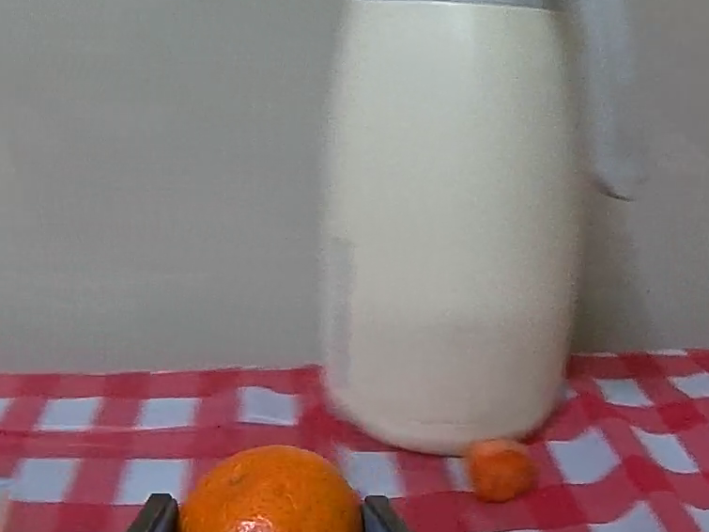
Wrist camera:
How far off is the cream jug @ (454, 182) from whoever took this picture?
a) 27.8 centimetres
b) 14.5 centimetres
a)
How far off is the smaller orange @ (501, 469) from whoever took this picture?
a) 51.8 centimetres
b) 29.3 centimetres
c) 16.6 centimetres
b)
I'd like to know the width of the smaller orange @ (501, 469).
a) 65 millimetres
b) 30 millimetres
b)
